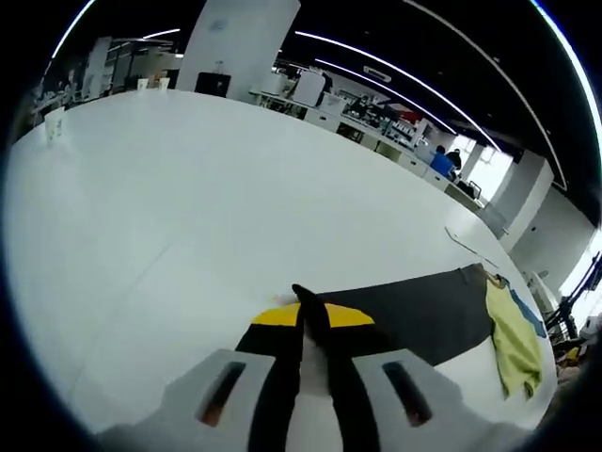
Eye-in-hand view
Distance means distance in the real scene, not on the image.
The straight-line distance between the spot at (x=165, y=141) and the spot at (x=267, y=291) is 330 millimetres.
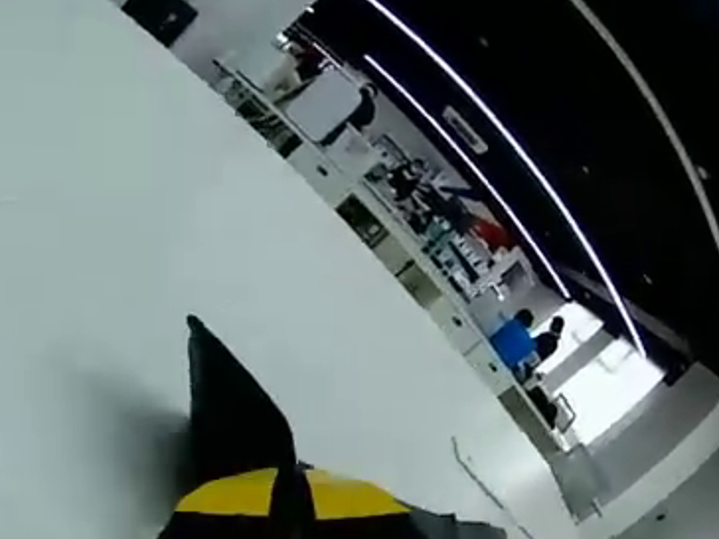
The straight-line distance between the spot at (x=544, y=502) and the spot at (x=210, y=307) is 841 millimetres.
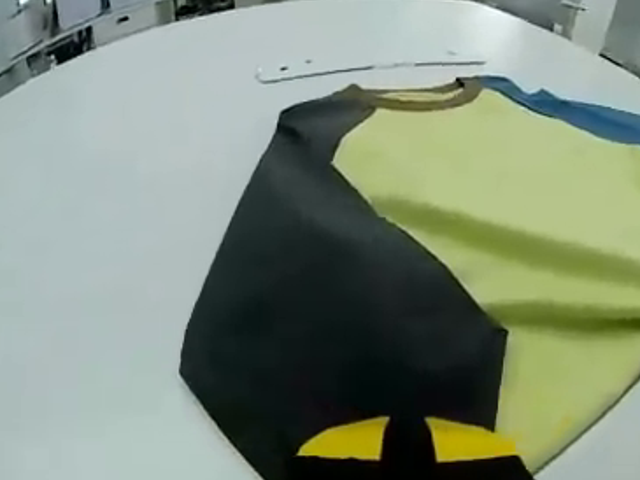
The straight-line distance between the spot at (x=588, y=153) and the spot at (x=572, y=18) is 3682 millimetres.
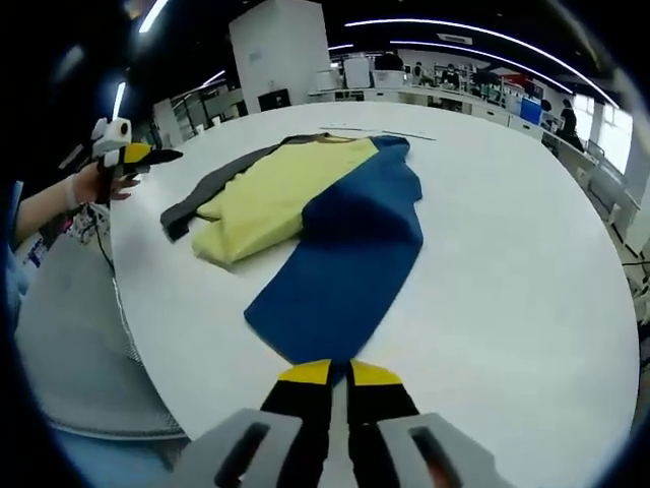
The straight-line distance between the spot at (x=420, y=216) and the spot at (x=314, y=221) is 105 millimetres.
